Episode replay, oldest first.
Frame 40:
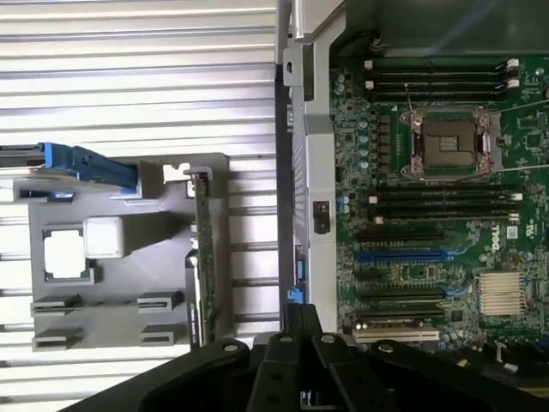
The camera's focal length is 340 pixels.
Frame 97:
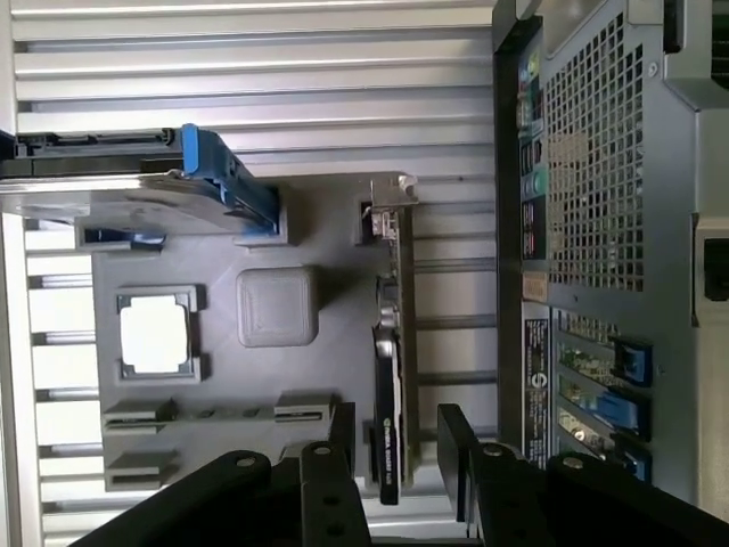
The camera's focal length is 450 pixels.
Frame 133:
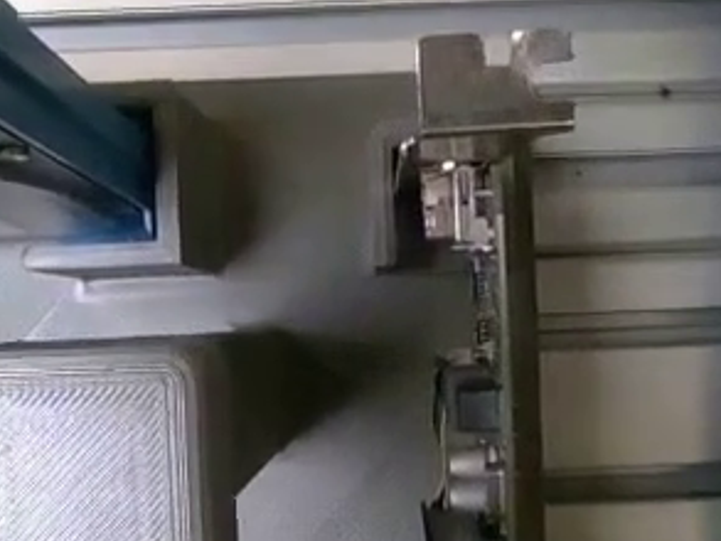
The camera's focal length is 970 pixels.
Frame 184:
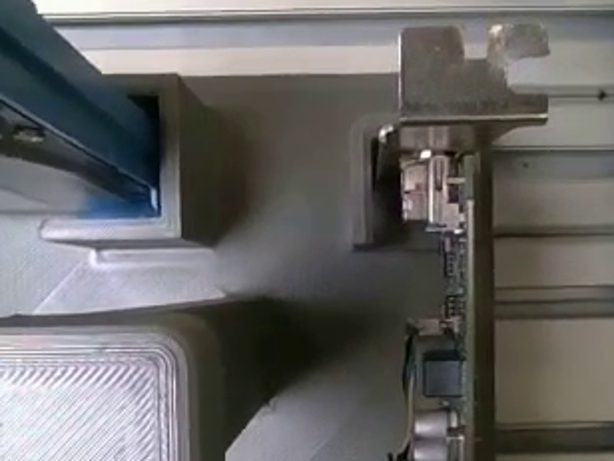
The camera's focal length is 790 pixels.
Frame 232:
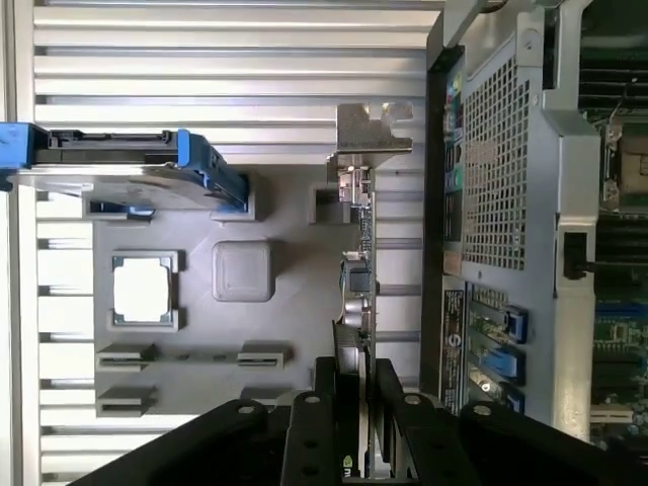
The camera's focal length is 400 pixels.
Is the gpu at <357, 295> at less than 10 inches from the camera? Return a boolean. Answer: True
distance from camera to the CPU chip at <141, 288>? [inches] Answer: 12.4 inches or so.
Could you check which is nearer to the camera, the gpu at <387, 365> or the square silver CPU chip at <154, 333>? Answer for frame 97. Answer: That's the gpu.
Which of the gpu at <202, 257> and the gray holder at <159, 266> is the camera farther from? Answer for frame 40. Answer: The gray holder.
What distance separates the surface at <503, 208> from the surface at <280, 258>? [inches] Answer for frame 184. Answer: Best guess: 2.6 inches.
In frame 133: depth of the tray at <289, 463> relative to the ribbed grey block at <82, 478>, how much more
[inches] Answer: That's about 5.5 inches.
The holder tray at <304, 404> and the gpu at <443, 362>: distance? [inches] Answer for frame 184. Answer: Somewhere around 3.2 inches.
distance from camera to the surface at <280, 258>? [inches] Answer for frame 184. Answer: The camera is 8.8 inches from the surface at <280, 258>.
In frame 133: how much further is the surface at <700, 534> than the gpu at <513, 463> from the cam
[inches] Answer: Roughly 3.1 inches.
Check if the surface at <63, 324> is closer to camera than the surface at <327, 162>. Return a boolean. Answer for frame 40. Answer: False
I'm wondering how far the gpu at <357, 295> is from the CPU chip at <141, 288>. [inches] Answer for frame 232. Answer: About 8.9 inches, straight-line.
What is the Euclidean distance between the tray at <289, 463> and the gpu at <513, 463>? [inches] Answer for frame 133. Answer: 3.6 inches or so.
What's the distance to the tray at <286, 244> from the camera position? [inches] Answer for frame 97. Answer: The depth is 11.1 inches.
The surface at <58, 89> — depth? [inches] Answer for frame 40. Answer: It's roughly 14.6 inches from the lens.
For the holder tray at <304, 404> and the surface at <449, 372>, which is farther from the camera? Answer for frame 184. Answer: The holder tray at <304, 404> is farther.
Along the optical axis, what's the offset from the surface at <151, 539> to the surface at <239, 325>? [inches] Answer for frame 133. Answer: About 5.7 inches further away.
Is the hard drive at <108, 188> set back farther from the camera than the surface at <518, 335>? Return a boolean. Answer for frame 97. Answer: False
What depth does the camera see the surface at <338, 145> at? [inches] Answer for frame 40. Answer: It's about 13.6 inches away.
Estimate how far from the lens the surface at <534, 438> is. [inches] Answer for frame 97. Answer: I'd say 11.6 inches.
